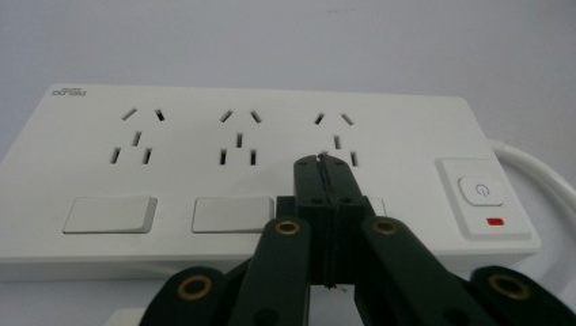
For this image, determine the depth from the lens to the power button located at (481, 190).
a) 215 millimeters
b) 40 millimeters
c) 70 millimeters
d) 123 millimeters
d) 123 millimeters
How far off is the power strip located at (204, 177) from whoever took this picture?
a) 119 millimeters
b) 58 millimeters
a) 119 millimeters
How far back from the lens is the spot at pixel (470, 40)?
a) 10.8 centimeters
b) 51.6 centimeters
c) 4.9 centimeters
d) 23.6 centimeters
d) 23.6 centimeters
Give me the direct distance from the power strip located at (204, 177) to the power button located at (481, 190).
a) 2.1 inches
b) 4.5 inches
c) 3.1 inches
b) 4.5 inches
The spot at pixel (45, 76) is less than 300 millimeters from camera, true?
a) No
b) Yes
b) Yes
